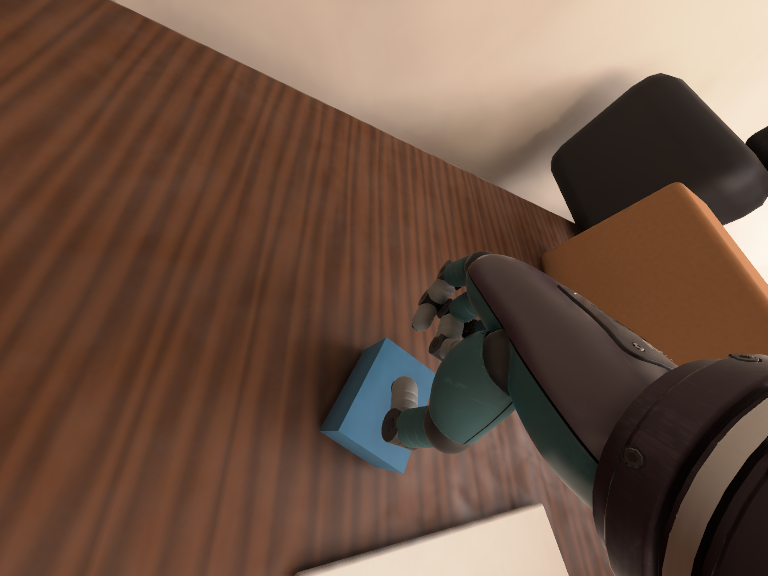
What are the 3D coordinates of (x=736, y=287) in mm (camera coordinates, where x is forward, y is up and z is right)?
(263, 0, 344)

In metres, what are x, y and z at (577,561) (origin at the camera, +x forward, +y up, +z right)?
(0.246, -0.249, 0.176)

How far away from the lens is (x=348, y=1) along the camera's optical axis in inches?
17.92

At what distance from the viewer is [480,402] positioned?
93 millimetres

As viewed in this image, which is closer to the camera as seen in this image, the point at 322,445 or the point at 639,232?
the point at 322,445

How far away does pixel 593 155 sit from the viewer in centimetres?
55.5

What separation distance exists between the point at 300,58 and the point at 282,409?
633 millimetres

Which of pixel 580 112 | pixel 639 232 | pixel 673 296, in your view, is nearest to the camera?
pixel 673 296

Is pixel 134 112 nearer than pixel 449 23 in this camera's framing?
Yes

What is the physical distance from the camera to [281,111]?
30.7 cm

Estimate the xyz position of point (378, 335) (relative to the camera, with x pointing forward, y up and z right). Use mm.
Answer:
(245, -43, -5)

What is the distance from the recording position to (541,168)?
31.01 inches

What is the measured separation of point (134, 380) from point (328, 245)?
0.168 meters

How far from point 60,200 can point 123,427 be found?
0.498ft

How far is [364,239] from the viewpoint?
28.6 centimetres

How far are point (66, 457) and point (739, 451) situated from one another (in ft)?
0.777

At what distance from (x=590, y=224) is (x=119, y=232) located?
2.293 feet

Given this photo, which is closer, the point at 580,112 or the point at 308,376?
the point at 308,376

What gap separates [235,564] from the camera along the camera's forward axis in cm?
14.5

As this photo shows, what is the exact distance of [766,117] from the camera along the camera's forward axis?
681 mm

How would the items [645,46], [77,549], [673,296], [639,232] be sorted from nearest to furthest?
[77,549]
[673,296]
[639,232]
[645,46]

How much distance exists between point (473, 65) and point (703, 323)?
0.577 m

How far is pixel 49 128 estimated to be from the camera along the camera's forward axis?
0.189 meters
